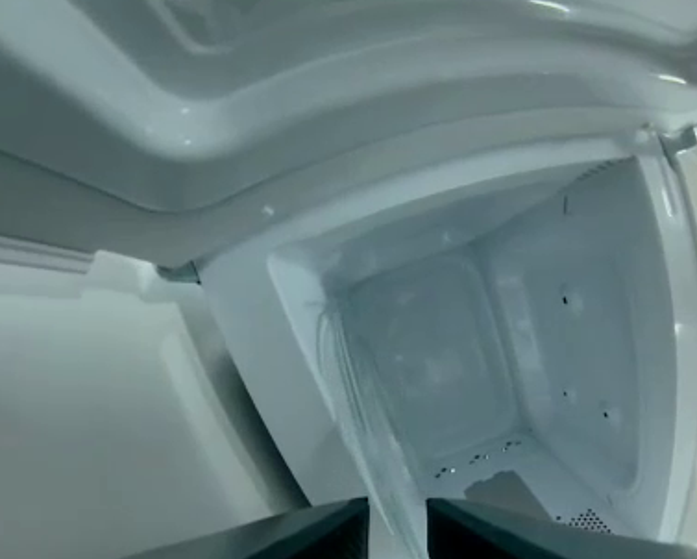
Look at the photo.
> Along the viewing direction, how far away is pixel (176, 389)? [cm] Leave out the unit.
9.6
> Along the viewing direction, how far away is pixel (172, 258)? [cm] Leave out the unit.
8.6
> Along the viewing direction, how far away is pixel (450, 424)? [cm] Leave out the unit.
31.7
